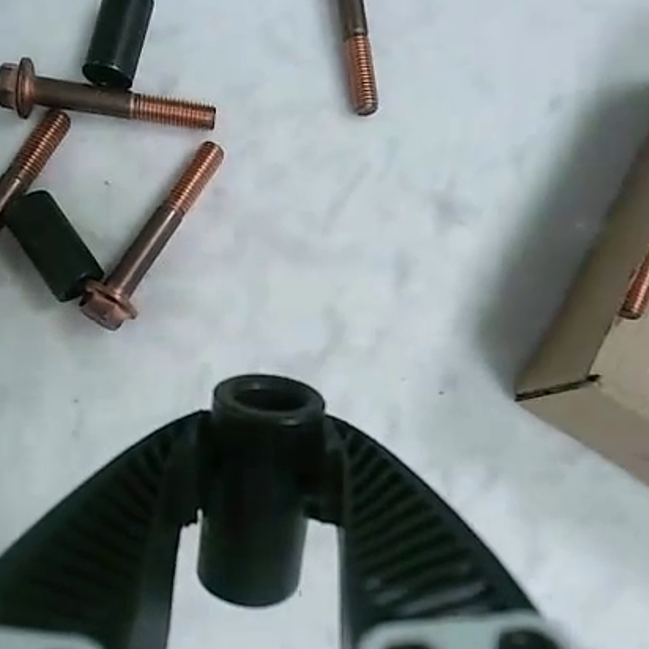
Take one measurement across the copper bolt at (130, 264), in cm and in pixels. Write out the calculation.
Physical span ≈ 5.9 cm
Edges: (98, 323), (181, 173)
Span in pixels = √((181 - 98)² + (323 - 173)²) = 171 px
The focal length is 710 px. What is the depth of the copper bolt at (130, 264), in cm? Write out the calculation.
Depth = focal length · physical span / span in pixels = 710 · 5.9 / 171 = 24.5 cm
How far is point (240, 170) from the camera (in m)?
0.253
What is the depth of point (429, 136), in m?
0.261
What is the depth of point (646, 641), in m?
0.231
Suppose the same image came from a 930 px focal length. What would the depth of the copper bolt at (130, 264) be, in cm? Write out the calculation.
Depth = focal length · physical span / span in pixels = 930 · 5.9 / 171 = 32.1 cm
